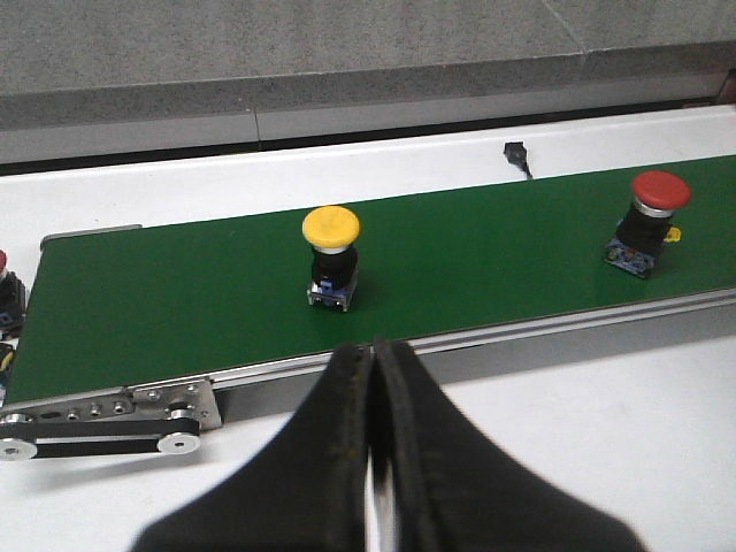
<question>Toward the yellow button located at <330, 227>, how far does the red button located at <662, 190> need to go in each camera direction: left/right, up/down, forward/back? (in cm)</question>
<answer>left: 22.9 / down: 2.7 / back: 3.6</answer>
<question>Does the yellow button located at <330, 227> come in narrower than 2.1 cm? Reply YES or NO.</question>
<answer>NO</answer>
